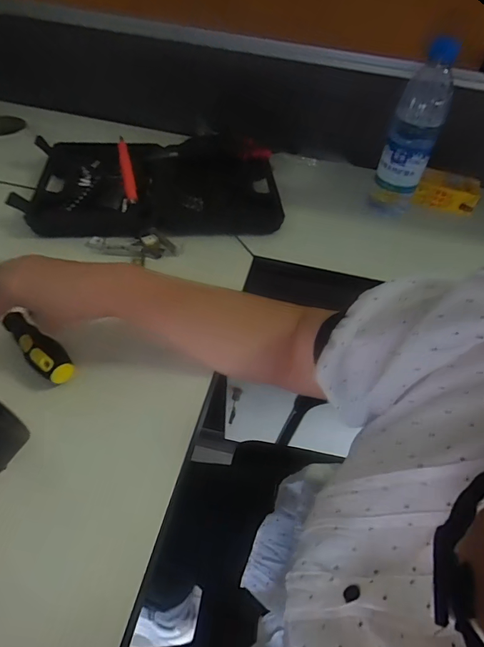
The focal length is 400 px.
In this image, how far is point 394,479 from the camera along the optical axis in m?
0.256

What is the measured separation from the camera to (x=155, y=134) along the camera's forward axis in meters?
0.769

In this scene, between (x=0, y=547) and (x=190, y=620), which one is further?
(x=190, y=620)

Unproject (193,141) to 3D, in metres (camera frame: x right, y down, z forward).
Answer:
(-0.076, -0.288, 0.638)

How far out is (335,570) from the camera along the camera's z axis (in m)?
0.265

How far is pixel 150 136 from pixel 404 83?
1.486 ft

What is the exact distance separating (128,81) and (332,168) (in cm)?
38.7

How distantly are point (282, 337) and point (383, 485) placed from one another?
17.1 cm

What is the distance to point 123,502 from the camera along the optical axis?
1.318ft

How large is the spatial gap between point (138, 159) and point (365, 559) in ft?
1.967

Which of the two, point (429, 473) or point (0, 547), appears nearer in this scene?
point (429, 473)

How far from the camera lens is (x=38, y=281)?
33.9 cm

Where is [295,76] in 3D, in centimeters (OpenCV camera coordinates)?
(8.3, -38.2, 61.7)

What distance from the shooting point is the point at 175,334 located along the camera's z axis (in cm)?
37.7

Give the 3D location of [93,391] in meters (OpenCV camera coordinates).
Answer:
(-0.148, 0.068, 0.403)

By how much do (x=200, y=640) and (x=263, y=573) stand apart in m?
0.216

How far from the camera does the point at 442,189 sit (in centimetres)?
60.0

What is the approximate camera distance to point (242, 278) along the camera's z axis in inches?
21.58

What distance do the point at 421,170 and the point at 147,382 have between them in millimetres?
457

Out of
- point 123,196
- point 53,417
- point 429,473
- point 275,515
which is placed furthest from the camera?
point 123,196

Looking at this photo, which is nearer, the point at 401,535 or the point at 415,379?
the point at 401,535

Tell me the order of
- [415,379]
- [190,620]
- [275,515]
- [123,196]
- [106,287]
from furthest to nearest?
[190,620] > [123,196] > [275,515] > [106,287] > [415,379]

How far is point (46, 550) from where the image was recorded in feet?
1.209
